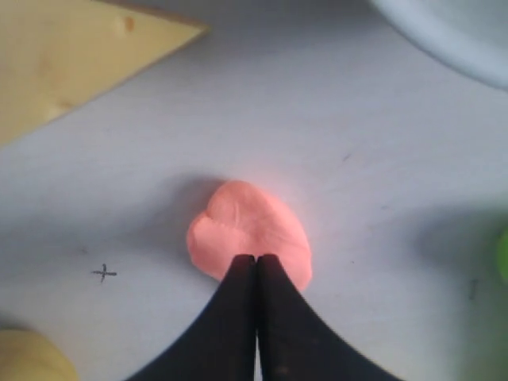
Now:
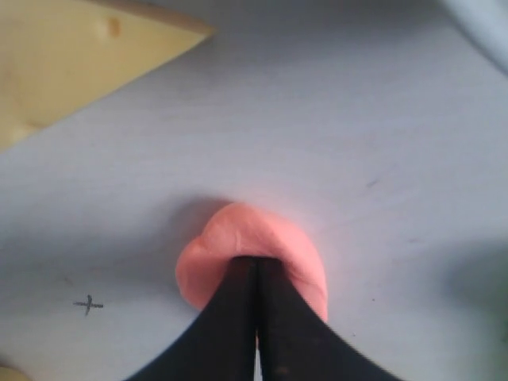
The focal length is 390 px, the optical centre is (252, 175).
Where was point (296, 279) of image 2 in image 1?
[284, 241]
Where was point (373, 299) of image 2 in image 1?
[352, 262]
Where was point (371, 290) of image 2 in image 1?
[350, 254]
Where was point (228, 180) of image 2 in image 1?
[223, 157]
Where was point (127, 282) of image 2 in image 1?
[137, 251]
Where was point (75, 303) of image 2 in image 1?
[92, 272]
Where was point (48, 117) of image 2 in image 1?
[76, 97]
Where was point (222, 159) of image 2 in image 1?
[217, 138]
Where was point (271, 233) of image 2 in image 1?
[260, 200]
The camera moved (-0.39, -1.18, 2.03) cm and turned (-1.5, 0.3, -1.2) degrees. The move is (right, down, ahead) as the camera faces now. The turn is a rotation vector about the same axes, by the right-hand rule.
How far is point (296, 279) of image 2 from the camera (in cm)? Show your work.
In image 1: (284, 241)
Lens distortion: small
Corrected for the turn = (284, 241) rotated by (1.5, -0.3, 1.2) degrees = (281, 231)
Parallax in y = 231 − 279 = -48 px
Pixels from centre = 231 − 175 = 56 px
Depth = (focal length × move down − pixels from centre × move ahead) ÷ parallax = (390 × (-1.18) − 56 × 2.03) ÷ (-48) = (-460.2 − 113.68) ÷ (-48) = -573.88 ÷ (-48) = 12.0 cm
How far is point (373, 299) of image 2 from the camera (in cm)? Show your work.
In image 1: (352, 262)
Lens distortion: small
Corrected for the turn = (352, 262) rotated by (1.5, -0.3, 1.2) degrees = (348, 253)
Parallax in y = 253 − 299 = -46 px
Pixels from centre = 253 − 175 = 78 px
Depth = (focal length × move down − pixels from centre × move ahead) ÷ parallax = (390 × (-1.18) − 78 × 2.03) ÷ (-46) = (-460.2 − 158.34) ÷ (-46) = -618.54 ÷ (-46) = 13.4 cm
